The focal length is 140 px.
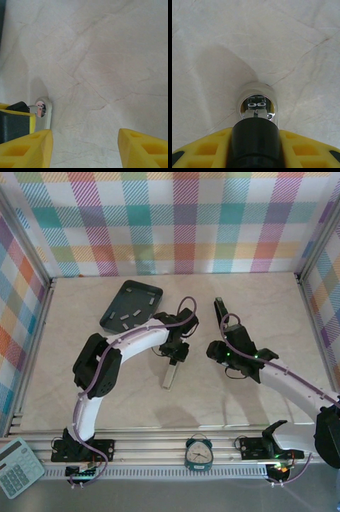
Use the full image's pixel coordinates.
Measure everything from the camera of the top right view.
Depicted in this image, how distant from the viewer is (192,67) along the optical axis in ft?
0.37

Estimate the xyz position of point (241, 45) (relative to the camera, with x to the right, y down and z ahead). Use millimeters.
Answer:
(-12, -31, 110)

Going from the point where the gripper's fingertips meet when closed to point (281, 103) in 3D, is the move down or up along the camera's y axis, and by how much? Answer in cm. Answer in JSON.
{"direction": "up", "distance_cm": 1.8}

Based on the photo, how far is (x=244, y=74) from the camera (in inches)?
4.59

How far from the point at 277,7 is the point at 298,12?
0.02 meters

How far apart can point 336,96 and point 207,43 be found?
12.2 cm

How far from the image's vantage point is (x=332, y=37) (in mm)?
111

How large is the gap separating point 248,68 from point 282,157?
72mm

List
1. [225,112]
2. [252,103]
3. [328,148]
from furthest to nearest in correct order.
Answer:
[225,112]
[252,103]
[328,148]

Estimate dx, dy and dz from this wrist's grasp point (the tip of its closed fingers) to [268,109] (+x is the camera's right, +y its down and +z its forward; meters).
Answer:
(0.009, -0.016, 0.015)

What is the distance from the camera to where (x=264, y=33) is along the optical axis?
108 millimetres

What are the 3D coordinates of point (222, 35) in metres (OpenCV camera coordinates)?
(-0.026, -0.038, 0.107)

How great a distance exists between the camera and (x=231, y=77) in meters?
0.12

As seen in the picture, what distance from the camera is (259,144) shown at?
0.199 feet

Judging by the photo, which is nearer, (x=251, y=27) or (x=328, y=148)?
(x=328, y=148)

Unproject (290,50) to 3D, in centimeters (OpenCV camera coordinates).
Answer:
(2.8, -2.7, 11.3)

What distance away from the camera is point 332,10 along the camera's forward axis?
0.10 metres

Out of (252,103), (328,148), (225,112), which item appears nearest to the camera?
(328,148)

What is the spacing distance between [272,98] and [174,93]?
8.5 centimetres

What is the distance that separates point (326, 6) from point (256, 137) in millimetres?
108

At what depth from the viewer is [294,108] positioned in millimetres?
127

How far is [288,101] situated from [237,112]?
47 millimetres

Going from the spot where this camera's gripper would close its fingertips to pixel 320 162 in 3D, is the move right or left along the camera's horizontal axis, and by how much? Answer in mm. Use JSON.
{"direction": "right", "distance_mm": 27}

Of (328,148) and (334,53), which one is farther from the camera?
(334,53)

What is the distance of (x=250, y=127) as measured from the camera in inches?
2.68

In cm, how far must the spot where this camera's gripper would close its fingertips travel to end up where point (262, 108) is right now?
2.2

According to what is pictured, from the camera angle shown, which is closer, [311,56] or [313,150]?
[313,150]
